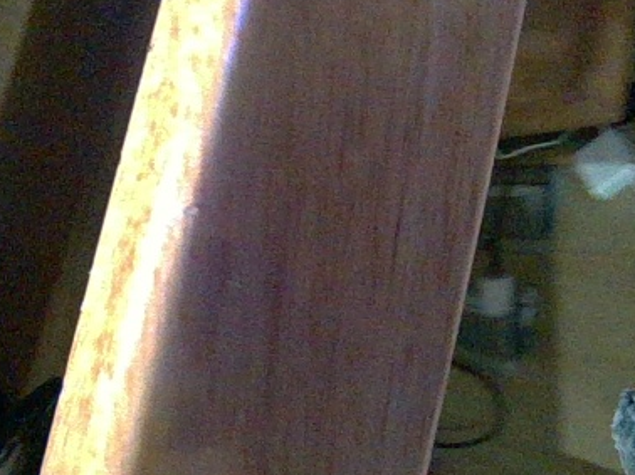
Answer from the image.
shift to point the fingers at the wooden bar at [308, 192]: Left 0.7 centimeters; up 4.1 centimeters.
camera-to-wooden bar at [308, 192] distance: 7.1 centimeters.
